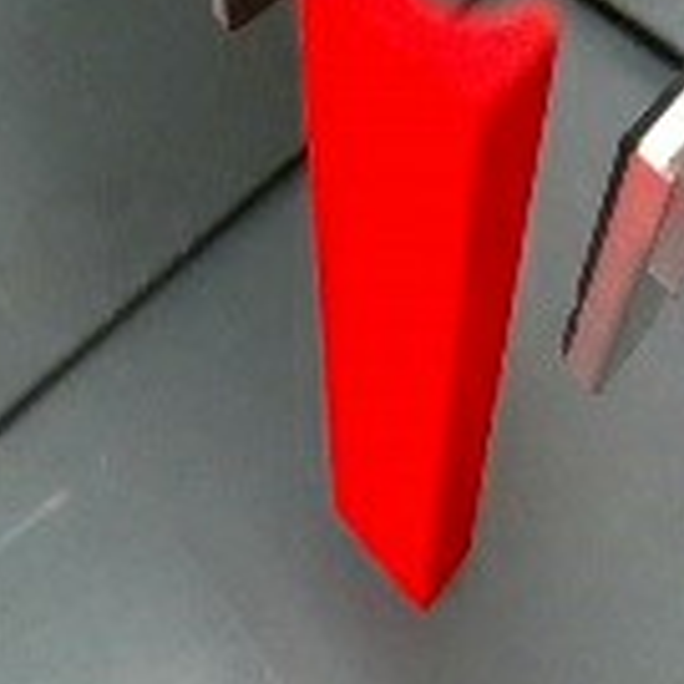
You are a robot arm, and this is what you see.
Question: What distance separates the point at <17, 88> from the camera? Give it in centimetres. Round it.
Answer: Around 26 cm.

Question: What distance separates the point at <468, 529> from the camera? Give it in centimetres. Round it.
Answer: Around 23 cm.

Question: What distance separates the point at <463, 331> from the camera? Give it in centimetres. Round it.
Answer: Around 15 cm.

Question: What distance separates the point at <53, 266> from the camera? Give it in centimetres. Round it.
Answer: Around 27 cm.

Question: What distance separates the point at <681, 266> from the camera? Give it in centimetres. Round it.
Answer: Around 11 cm.

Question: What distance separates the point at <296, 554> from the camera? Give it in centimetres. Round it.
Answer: Around 25 cm.

